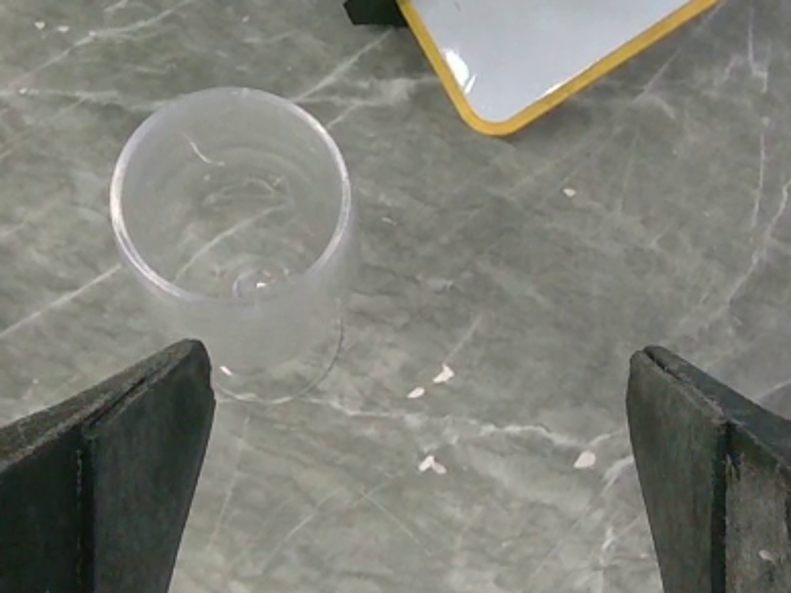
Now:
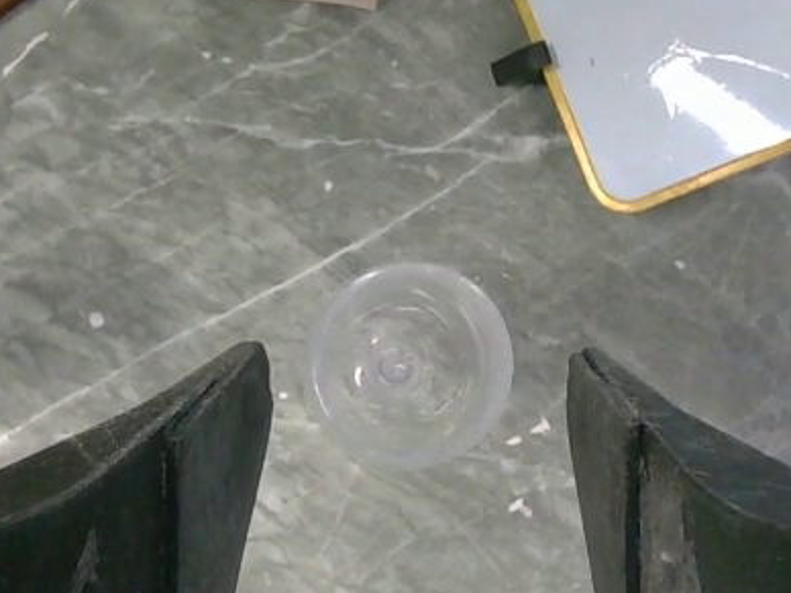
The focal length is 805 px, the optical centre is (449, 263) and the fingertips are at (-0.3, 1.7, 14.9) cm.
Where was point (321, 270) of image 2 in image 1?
[182, 233]
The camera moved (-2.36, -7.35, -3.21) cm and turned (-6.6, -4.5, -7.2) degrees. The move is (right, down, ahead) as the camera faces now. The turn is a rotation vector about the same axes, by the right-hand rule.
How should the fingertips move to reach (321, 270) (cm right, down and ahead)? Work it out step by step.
In image 1: (182, 233)
Lens distortion: small
With the camera's turn undone = (182, 233) rotated by (6.6, 4.5, 7.2) degrees = (259, 112)
Parallax in y = 112 - 270 = -158 px
Pixels from centre = 112 - 263 = -151 px
Depth = (focal length * move down - pixels from centre * move ahead) / parallax = (805 * (-7.35) - (-151) * (-3.21)) / (-158) = (-5916.75 - 484.71) / (-158) = -6401.46 / (-158) = 40.5 cm
Right of the camera = (x - centre x) * depth / focal length = (321 - 449) * 40.5 / 805 = -6.4 cm
Down from the camera = (y - centre y) * depth / focal length = (270 - 263) * 40.5 / 805 = 0.4 cm
Offset = (right, down, depth) - fingertips = (-6.4, 0.4, 40.5) - (-0.3, 1.7, 14.9) = (-6.1, -1.3, 25.6) cm
Would the fingertips close on that exact spot? no
